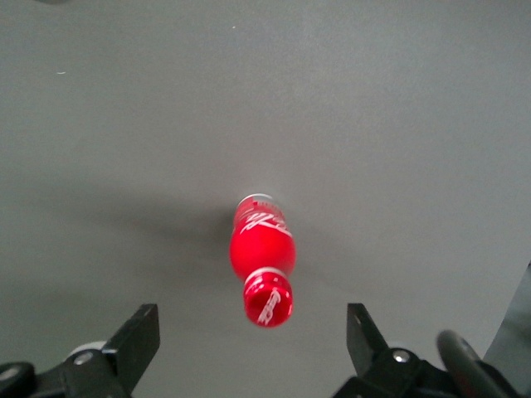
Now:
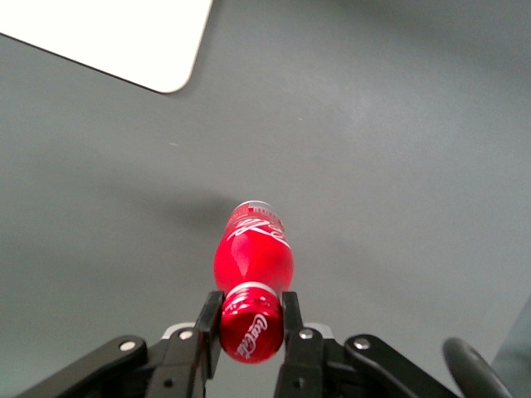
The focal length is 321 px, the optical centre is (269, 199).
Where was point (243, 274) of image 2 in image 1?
moved
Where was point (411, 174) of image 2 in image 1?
[385, 94]
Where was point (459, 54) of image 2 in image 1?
out of view
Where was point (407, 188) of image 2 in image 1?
[382, 113]
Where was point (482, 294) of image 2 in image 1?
[480, 240]
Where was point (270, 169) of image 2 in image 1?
[203, 99]
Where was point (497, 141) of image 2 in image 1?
[486, 44]
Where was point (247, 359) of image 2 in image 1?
moved
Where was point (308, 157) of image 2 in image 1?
[251, 80]
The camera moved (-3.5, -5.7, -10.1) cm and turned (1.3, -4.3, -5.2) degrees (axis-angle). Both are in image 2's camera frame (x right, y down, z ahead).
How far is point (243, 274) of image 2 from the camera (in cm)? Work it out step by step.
In image 1: it moved, so can't triangulate
Estimated depth ≈ 16.4 cm
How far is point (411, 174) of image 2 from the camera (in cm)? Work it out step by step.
In image 1: (385, 94)
Lens distortion: small
With the camera's turn undone = (385, 94) rotated by (-1.3, 4.3, 5.2) degrees = (421, 111)
Parallax in y = 111 - 174 = -63 px
Pixels from centre = 111 - 199 = -88 px
Depth = (focal length · move down - pixels from centre · move ahead) / parallax = (321 · (-5.7) - (-88) · (-10.1)) / (-63) = (-1829.7 - 888.8) / (-63) = -2718.5 / (-63) = 43.2 cm
